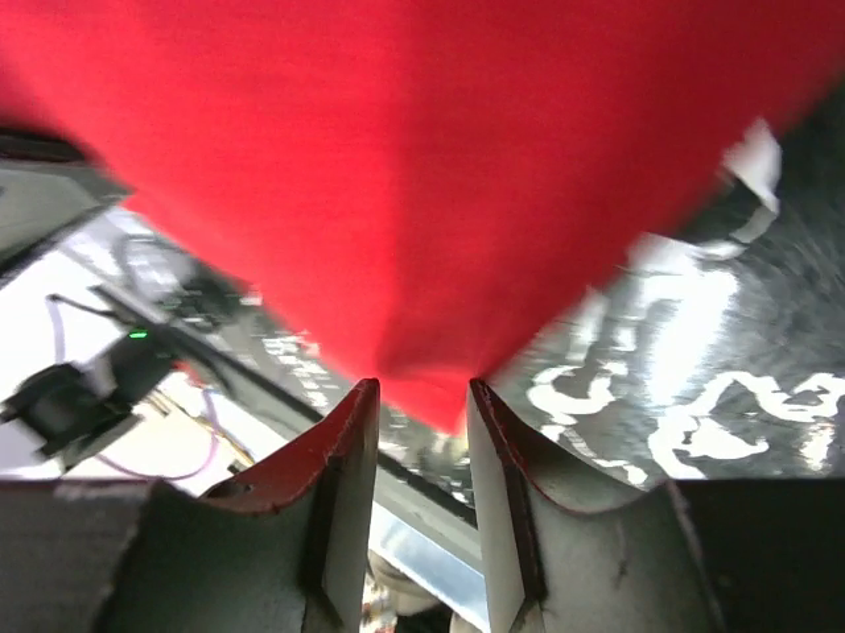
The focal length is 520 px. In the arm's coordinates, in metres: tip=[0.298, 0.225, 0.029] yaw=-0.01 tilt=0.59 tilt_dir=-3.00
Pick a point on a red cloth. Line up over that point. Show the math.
Red cloth: pixel (420, 172)
Where the gripper would land: (457, 340)
Offset right in the picture ~ -0.014 m
Offset up in the picture ~ 0.056 m
Picture right, in the arm's axes = (cos(yaw), sin(yaw)) = (cos(-0.01), sin(-0.01)) = (1.000, -0.010)
Picture up, in the arm's axes = (-sin(yaw), cos(yaw)) = (0.010, 1.000)
Move = offset right * picture right + offset up * picture up = -0.014 * (1.000, -0.010) + 0.056 * (0.010, 1.000) = (-0.013, 0.056) m
New position = tip + move = (0.298, 0.225) + (-0.013, 0.056) = (0.285, 0.281) m
Distance to move = sqrt((-0.013)**2 + 0.056**2) = 0.057 m
Lined up already (within 0.02 m)? 0.057 >= 0.02, so no
